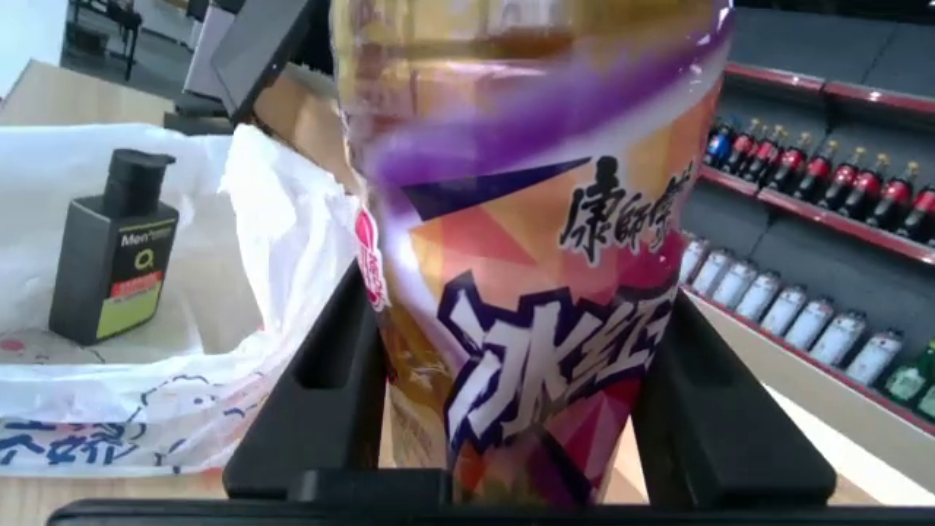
Please tell me how long the pump bottle is. Give it in centimetres. Number only. 13.4
